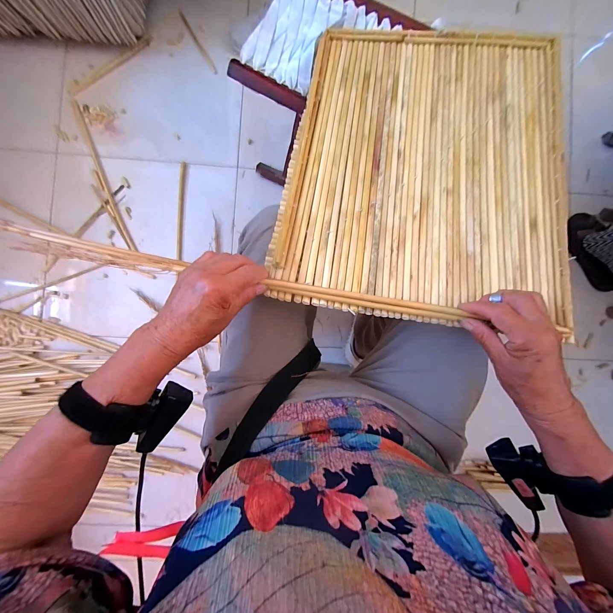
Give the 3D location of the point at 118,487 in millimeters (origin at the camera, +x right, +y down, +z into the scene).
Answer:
(-480, 462, 676)

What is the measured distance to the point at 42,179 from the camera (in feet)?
2.27

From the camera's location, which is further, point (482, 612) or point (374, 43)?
point (374, 43)

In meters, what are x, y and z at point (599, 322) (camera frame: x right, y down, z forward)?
(0.802, 0.044, 0.726)

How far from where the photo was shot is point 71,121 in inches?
27.53

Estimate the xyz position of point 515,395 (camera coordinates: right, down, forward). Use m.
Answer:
(0.209, 0.089, 0.266)

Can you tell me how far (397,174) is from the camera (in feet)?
1.19

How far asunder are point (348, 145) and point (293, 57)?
21.8 cm

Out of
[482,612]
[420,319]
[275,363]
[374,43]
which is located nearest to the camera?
[482,612]

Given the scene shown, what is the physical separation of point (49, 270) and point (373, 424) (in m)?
0.89

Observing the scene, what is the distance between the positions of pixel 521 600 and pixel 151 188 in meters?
0.93

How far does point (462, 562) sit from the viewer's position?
16.8 centimetres

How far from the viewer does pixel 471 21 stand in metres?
0.75

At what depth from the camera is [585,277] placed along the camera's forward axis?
2.375 ft

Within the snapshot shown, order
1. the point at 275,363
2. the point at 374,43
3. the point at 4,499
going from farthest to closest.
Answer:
the point at 374,43
the point at 275,363
the point at 4,499

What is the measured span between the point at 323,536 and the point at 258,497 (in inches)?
2.03

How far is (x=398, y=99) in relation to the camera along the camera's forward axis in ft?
1.30

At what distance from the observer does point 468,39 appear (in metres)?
0.40

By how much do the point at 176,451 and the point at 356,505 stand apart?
0.69 m

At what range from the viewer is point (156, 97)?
28.07 inches

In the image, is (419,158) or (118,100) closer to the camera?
(419,158)

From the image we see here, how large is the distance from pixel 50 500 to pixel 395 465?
28.3cm

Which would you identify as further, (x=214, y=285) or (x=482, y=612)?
(x=214, y=285)
